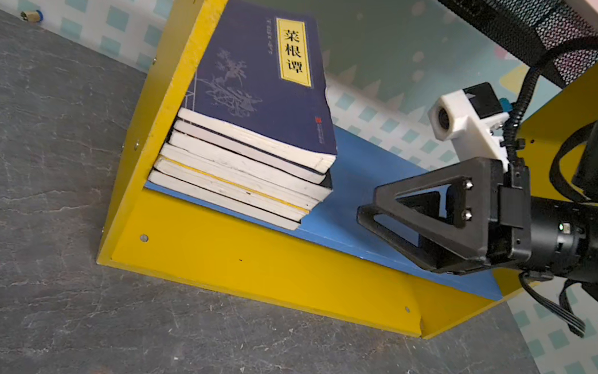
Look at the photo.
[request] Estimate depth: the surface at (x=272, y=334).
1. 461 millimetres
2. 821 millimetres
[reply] 1.
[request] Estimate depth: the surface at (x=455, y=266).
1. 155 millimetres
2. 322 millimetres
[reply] 2.
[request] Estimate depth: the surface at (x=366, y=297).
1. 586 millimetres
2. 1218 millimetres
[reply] 1.
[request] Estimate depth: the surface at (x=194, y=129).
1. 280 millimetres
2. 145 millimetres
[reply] 1.
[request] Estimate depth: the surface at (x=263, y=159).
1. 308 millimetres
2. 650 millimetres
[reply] 1.
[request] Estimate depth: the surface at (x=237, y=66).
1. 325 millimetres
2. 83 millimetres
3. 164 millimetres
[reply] 1.
